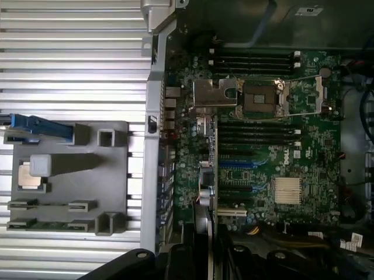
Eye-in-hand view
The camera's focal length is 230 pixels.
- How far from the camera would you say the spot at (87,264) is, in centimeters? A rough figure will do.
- The depth is 42 cm.
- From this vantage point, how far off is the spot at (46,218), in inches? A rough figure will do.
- I'd estimate 17 in.
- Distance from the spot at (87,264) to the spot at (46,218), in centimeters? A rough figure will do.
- That's roughly 11 cm.
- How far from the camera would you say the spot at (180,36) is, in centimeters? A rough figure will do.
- Approximately 33 cm.
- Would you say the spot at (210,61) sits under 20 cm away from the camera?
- no
